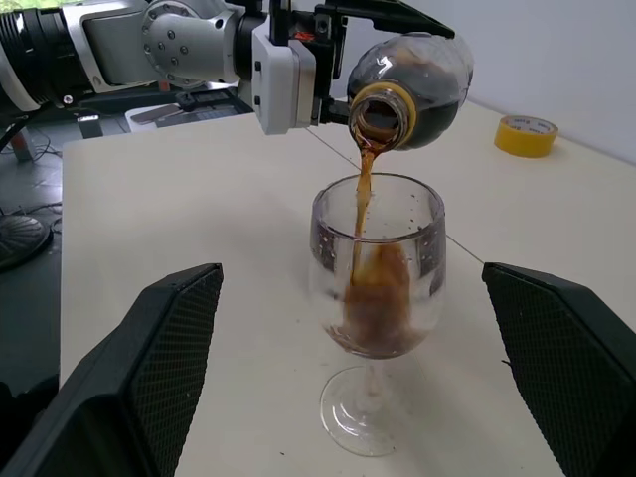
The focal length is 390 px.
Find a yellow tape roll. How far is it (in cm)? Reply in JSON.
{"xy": [527, 134], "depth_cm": 55.2}
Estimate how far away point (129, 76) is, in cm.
27.0
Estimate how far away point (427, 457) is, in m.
0.234
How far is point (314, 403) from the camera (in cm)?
26.5
